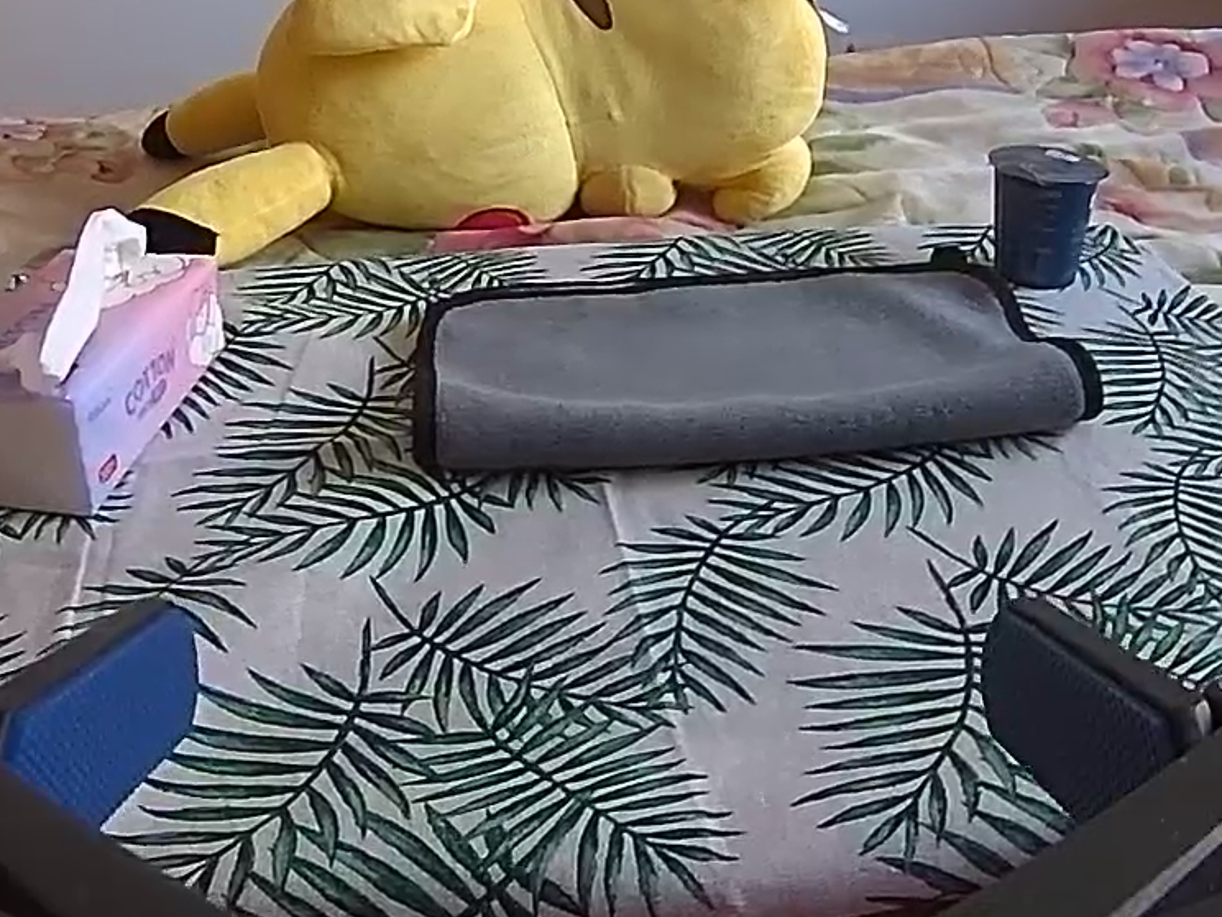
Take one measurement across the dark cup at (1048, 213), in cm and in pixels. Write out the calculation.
True size ≈ 7.6 cm
Endpoints: (1048, 148), (1048, 290)
Size in the image = 290 − 148 = 142 px
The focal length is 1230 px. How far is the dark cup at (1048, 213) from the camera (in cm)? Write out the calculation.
Depth = focal length × true size ÷ size in the image = 1230 × 7.6 ÷ 142 = 65.8 cm
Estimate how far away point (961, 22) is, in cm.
179.2
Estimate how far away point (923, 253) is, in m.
0.68
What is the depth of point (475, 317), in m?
0.58
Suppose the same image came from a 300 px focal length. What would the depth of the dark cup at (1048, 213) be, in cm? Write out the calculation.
Depth = focal length × true size ÷ size in the image = 300 × 7.6 ÷ 142 = 16.1 cm
